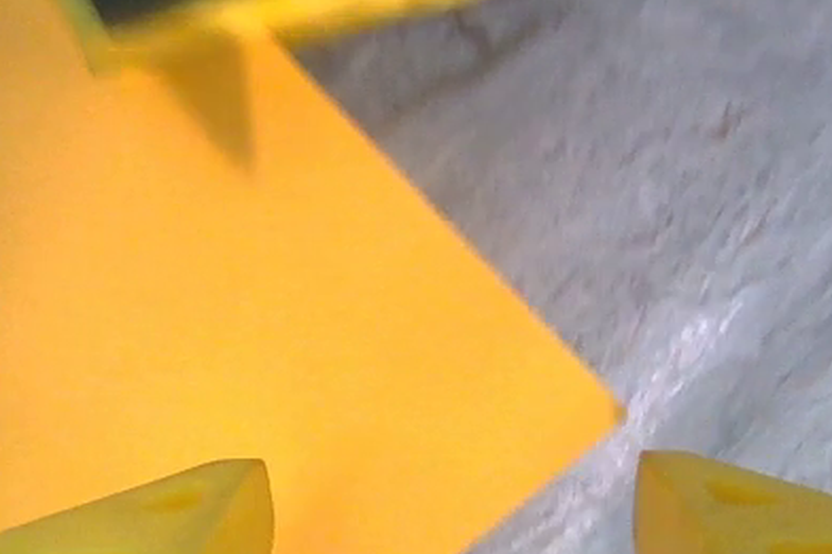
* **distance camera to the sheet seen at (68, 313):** 12.2 cm
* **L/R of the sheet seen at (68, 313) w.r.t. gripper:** left
